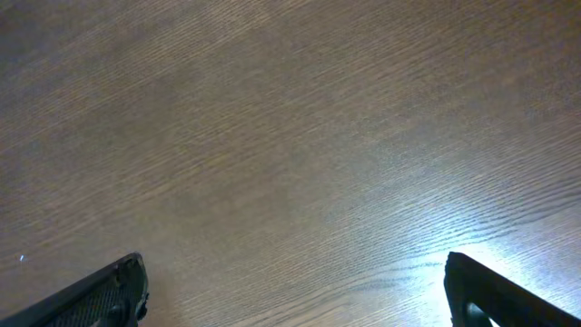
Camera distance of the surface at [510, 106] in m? 0.267m
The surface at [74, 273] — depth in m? 0.285m
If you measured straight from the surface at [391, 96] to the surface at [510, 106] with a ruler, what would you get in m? 0.110m
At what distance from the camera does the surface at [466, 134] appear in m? 0.270m
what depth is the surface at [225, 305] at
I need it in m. 0.286m
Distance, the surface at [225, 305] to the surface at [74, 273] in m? 0.151m
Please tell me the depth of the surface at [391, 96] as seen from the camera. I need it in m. 0.268m
